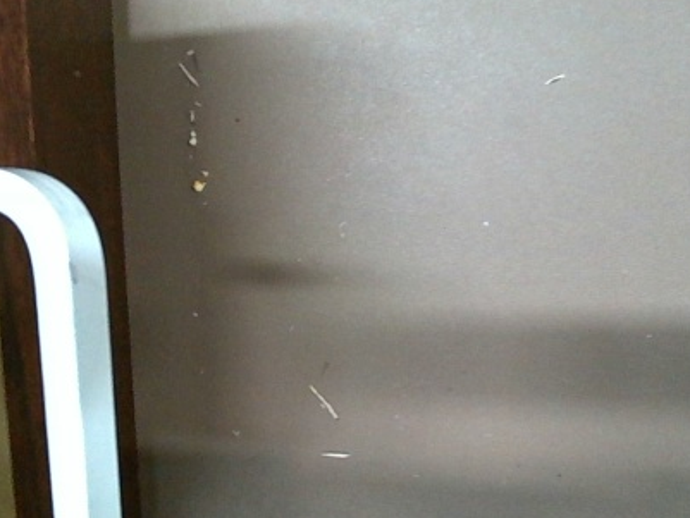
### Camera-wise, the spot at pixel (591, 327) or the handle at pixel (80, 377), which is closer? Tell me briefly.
Looks like the handle at pixel (80, 377).

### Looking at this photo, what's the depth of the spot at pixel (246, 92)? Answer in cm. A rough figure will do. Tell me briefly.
Looks like 26 cm.

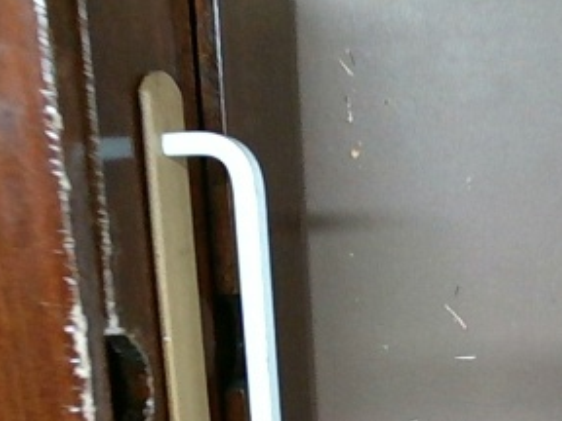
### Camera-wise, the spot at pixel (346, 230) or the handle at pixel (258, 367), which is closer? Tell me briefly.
Looks like the handle at pixel (258, 367).

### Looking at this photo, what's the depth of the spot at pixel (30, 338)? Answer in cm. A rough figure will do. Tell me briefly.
Looks like 22 cm.

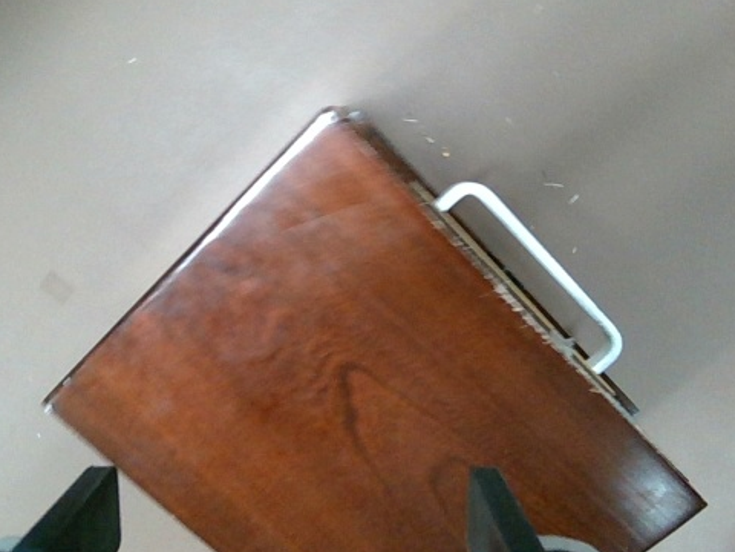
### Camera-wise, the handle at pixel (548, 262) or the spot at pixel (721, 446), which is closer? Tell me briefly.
Looks like the handle at pixel (548, 262).

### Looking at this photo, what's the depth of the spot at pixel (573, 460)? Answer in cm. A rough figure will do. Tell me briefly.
Looks like 38 cm.

